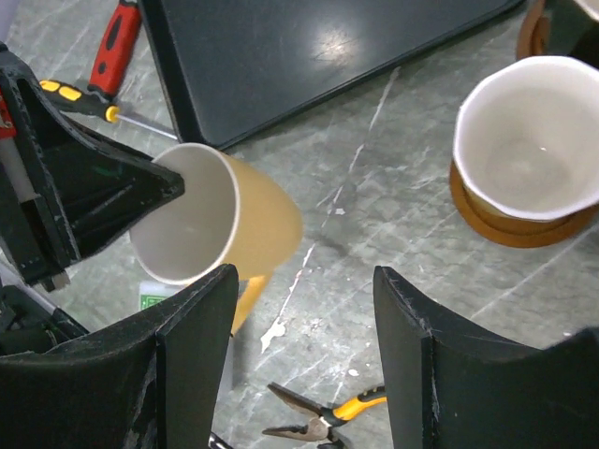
**I want to know how far the spot at pixel x=370, y=252 is from the camera. In cm, please.**
35.2 centimeters.

**Tell me how far into the scene the spot at pixel x=241, y=417 sits, measured from the camera. In cm, please.**
39.8 centimeters.

**What depth does the camera see the spot at pixel x=271, y=142 at, in cm?**
39.2 centimeters.

**the spot at pixel x=164, y=217 further than 10 centimeters from cam
Return a boolean.**
True

**Say which is more distant from the camera: the spot at pixel x=284, y=74 or the spot at pixel x=146, y=324.**
The spot at pixel x=284, y=74.

**What's the range from the camera to the spot at pixel x=423, y=58, in cm?**
33.7 centimeters.

**In the actual world, the spot at pixel x=284, y=74 is how far from the spot at pixel x=146, y=324, in cm?**
33.8 centimeters.

